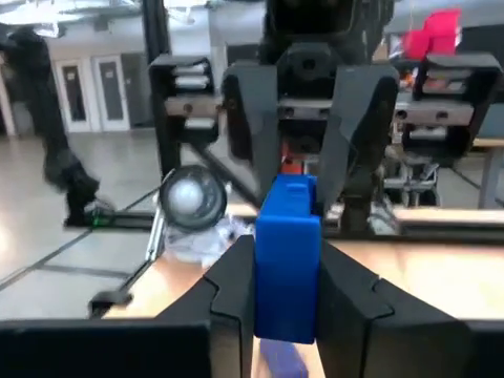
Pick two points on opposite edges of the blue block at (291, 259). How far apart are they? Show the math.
Actual size ≈ 1.6 cm
Opposite edges: (255, 259), (319, 259)
Apparent size = 319 - 255 = 64 px
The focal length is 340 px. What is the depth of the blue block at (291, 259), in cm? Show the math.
Distance from the camera = focal length * actual size / apparent size = 340 * 1.6 / 64 = 8.5 cm
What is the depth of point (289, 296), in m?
0.082
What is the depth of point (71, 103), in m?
4.261
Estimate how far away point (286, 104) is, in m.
0.191
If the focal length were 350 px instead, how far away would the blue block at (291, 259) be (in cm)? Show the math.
Distance from the camera = focal length * actual size / apparent size = 350 * 1.6 / 64 = 8.8 cm
